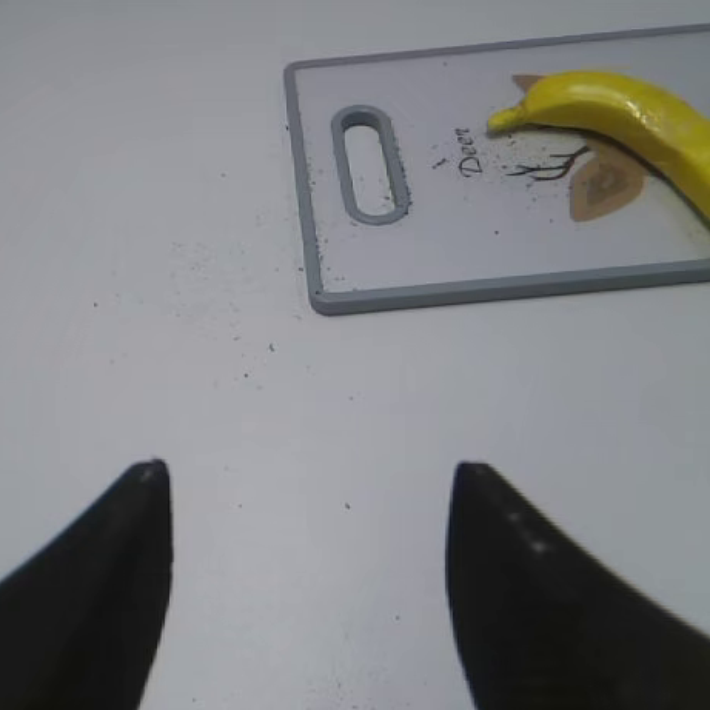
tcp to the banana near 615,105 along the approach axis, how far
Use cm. 37.5 centimetres.
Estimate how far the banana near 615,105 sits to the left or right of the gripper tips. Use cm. Right: 18.8 centimetres.
